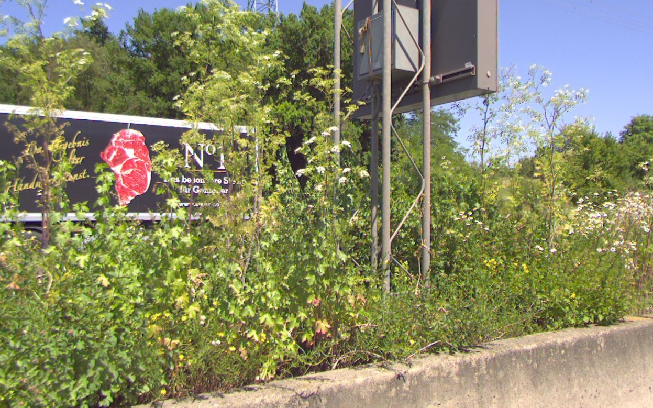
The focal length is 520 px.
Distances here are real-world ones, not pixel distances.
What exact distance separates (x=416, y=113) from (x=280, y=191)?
3.44 feet

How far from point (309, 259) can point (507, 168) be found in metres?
1.60

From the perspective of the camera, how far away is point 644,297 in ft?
13.6

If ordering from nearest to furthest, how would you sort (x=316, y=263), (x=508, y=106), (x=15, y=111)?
(x=15, y=111)
(x=316, y=263)
(x=508, y=106)

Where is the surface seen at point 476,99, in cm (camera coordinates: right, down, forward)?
(94, -63, 332)

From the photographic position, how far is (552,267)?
11.2 feet

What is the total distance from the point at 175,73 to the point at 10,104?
66 cm

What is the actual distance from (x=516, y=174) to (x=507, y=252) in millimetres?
1183

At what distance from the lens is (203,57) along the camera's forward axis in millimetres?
2587

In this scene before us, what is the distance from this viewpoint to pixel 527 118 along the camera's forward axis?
3.66 m

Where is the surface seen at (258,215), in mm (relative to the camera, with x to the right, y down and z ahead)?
(-472, 76, 3518)

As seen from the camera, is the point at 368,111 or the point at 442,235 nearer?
the point at 368,111

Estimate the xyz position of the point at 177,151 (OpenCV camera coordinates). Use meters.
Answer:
(-0.67, -0.23, 2.27)

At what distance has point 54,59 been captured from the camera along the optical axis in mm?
2308

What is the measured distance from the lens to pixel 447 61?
331 cm

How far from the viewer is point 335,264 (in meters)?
3.78

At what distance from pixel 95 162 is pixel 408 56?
2111mm

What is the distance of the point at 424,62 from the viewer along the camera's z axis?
3.46 m

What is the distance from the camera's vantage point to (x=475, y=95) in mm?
3438

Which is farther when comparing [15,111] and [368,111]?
[368,111]

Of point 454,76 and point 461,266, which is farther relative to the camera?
point 461,266

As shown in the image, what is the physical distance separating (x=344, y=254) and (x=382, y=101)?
3.96 feet

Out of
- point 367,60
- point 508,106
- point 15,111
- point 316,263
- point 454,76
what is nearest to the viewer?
point 15,111
